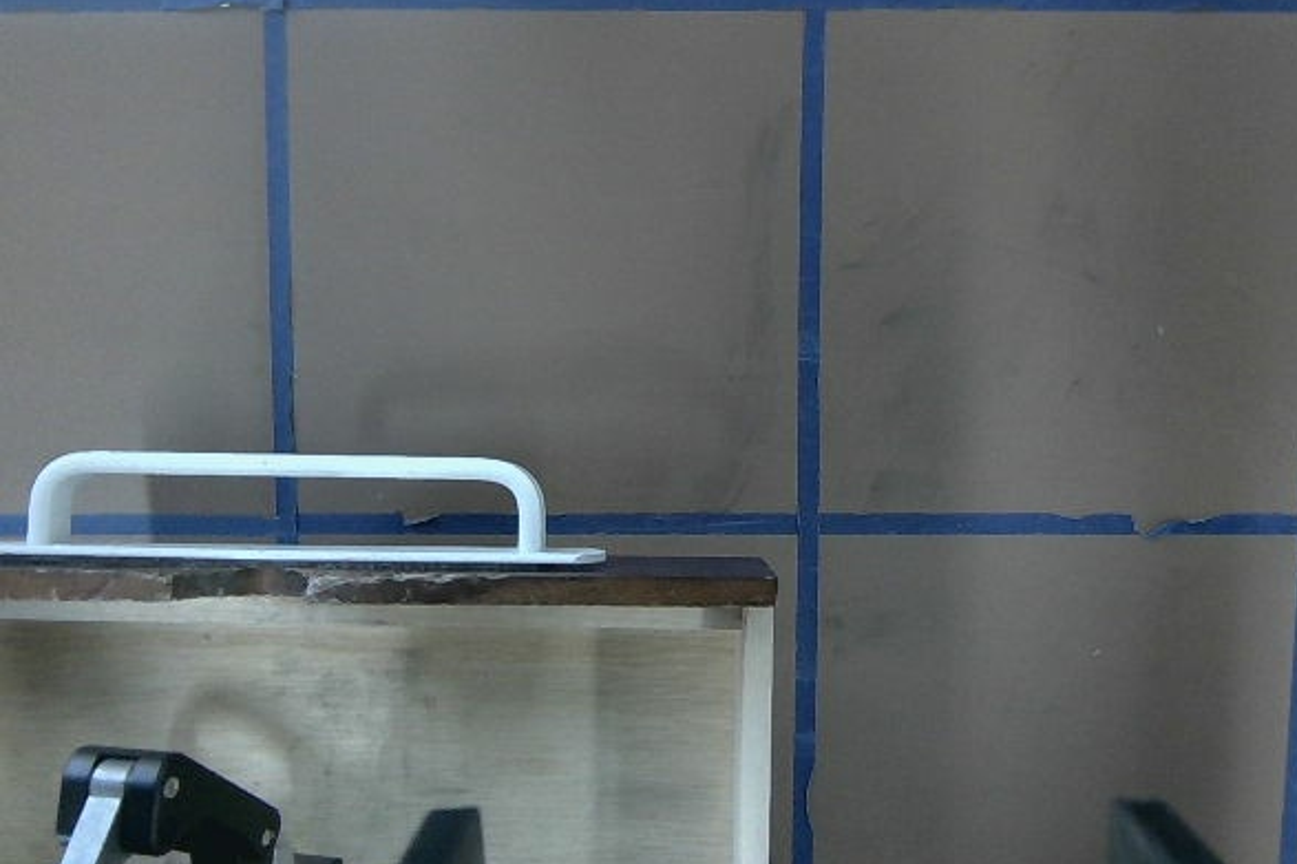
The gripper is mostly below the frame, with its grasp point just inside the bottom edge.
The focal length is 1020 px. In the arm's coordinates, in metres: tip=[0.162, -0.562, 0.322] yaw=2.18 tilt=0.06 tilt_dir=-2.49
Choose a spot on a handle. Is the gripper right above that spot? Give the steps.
Handle: at (51, 493)
Going straight down, the gripper lands at: (753, 620)
Error right in the picture ≈ -0.229 m
Error up in the picture ≈ 0.040 m
Picture right, in the arm's axes = (cos(yaw), sin(yaw)) = (cos(2.18), sin(2.18)) = (-0.572, 0.820)
Picture up, in the arm's axes = (-sin(yaw), cos(yaw)) = (-0.820, -0.572)
Move = error right * picture right + error up * picture up = -0.229 * (-0.572, 0.820) + 0.040 * (-0.820, -0.572) = (0.098, -0.211) m
Goal = tip + move = (0.162, -0.562) + (0.098, -0.211) = (0.260, -0.773) m
Distance to move = sqrt(0.098^2 + (-0.211)^2) = 0.233 m
Lined up (within 0.02 m)? 0.233 >= 0.02, so no
